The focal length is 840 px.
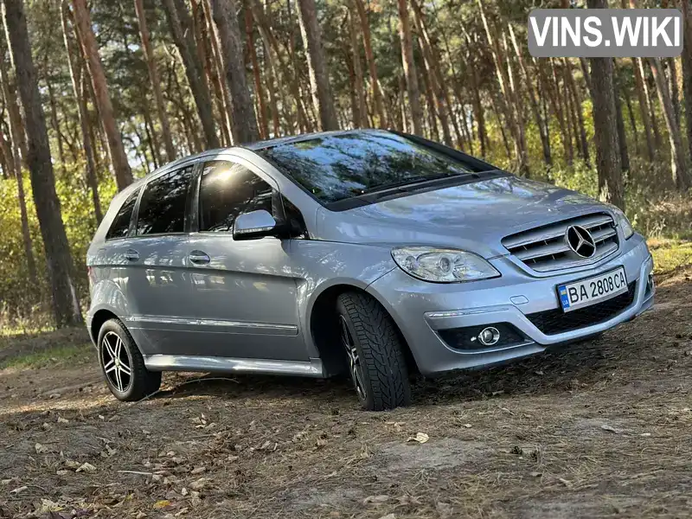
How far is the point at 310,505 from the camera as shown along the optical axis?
3.44 metres

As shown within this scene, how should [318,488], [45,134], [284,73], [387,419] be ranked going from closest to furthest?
[318,488], [387,419], [45,134], [284,73]

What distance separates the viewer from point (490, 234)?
181 inches

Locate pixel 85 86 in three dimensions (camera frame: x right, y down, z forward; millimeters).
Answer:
(-9235, -6141, 29781)

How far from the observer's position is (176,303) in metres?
6.07

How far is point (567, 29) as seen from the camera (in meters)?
16.9

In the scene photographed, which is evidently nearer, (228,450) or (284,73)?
(228,450)

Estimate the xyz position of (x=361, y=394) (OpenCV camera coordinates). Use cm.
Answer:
(9, 79, 496)

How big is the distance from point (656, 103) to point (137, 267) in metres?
51.2

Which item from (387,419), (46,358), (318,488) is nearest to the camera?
(318,488)

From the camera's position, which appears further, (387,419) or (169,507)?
(387,419)

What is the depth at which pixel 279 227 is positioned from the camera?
5164mm

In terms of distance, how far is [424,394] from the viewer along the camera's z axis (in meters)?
5.35

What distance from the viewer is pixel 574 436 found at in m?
3.81

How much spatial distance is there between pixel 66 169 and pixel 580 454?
33.7m

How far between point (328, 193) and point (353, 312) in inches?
36.2

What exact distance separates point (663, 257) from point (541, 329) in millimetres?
5769

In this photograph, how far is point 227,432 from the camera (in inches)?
202

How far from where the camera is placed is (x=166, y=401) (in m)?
6.43

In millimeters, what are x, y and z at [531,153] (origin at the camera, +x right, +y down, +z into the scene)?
(11672, -6666, 52906)

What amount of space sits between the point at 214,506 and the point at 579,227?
2.58m

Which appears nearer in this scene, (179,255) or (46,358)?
(179,255)

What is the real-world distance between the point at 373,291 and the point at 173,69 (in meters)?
30.7
